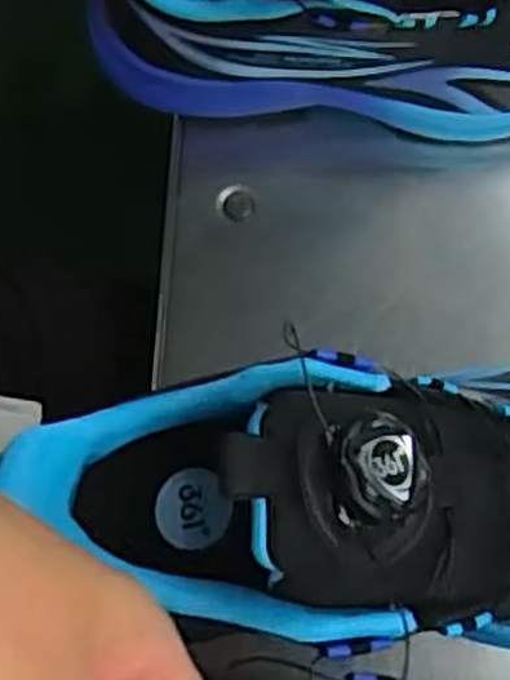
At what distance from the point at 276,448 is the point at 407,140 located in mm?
224

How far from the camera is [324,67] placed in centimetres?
37.3

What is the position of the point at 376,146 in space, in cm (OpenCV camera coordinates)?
(5.8, -9.3, 44.0)

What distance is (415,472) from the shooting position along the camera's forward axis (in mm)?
256

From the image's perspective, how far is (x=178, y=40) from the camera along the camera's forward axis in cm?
36.6

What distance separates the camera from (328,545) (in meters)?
0.252

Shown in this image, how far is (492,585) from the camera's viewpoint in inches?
11.19

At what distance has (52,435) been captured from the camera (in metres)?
0.283

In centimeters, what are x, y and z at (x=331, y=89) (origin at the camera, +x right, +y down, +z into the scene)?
(3.3, -10.8, 39.3)

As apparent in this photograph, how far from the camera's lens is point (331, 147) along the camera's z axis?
450 mm

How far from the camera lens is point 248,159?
46.3 cm

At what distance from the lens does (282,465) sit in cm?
25.1

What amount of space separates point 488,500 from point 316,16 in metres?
0.172

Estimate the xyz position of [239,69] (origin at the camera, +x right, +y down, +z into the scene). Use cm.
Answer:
(-0.7, -11.2, 37.9)
